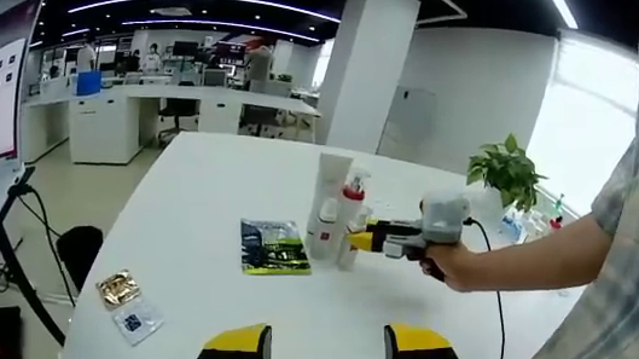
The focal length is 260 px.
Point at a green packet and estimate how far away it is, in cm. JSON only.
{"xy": [273, 250], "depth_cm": 44.9}
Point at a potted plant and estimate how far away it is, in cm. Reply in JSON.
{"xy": [504, 168], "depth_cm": 85.6}
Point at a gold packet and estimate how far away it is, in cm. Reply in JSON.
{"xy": [117, 289], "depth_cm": 26.7}
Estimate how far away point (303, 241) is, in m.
0.504
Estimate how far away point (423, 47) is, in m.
3.048
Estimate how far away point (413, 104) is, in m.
3.219
